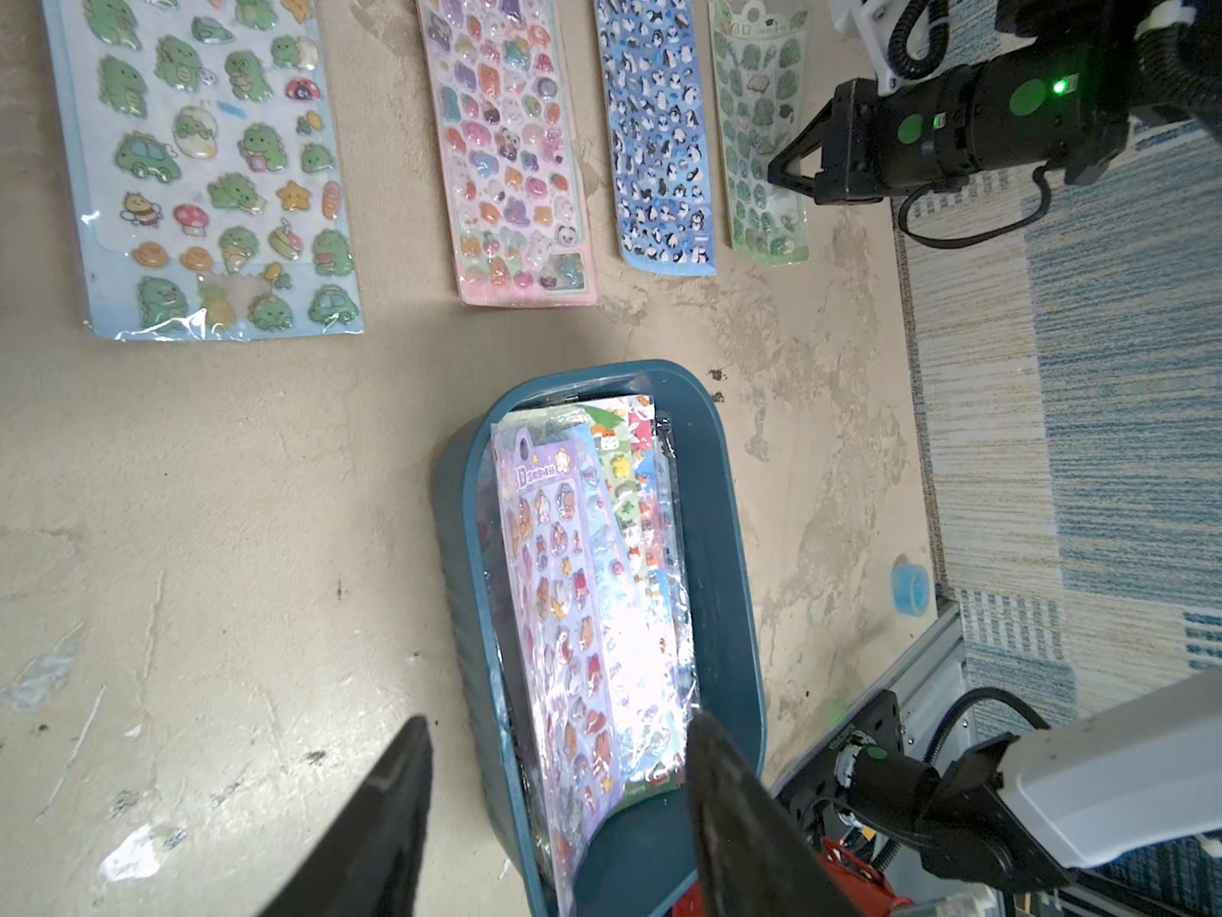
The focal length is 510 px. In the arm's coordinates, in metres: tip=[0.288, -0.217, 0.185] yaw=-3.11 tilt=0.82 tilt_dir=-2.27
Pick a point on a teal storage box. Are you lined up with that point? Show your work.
Teal storage box: at (635, 876)
Spot straight below the gripper: (347, 600)
Offset right in the image ~ 0.128 m
Offset up in the image ~ -0.131 m
Image right, in the arm's axes = (cos(yaw), sin(yaw)) = (cos(-3.11), sin(-3.11)) = (-1.000, -0.032)
Image up, in the arm's axes = (-sin(yaw), cos(yaw)) = (0.032, -1.000)
Move = offset right * image right + offset up * image up = 0.128 * (-1.000, -0.032) + (-0.131) * (0.032, -1.000) = (-0.132, 0.127) m
Goal = tip + move = (0.288, -0.217) + (-0.132, 0.127) = (0.156, -0.090) m
Length of the move = sqrt((-0.132)**2 + 0.127**2) = 0.183 m
Lined up (within 0.02 m)? 0.183 >= 0.02, so no
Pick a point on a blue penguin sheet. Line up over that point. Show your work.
Blue penguin sheet: at (644, 30)
Spot straight below the gripper: (347, 600)
Offset right in the image ~ 0.173 m
Offset up in the image ~ 0.341 m
Image right, in the arm's axes = (cos(yaw), sin(yaw)) = (cos(-3.11), sin(-3.11)) = (-1.000, -0.032)
Image up, in the arm's axes = (-sin(yaw), cos(yaw)) = (0.032, -1.000)
Move = offset right * image right + offset up * image up = 0.173 * (-1.000, -0.032) + 0.341 * (0.032, -1.000) = (-0.162, -0.347) m
Goal = tip + move = (0.288, -0.217) + (-0.162, -0.347) = (0.126, -0.564) m
Length of the move = sqrt((-0.162)**2 + (-0.347)**2) = 0.383 m
Lined up already (within 0.02 m)? 0.383 >= 0.02, so no
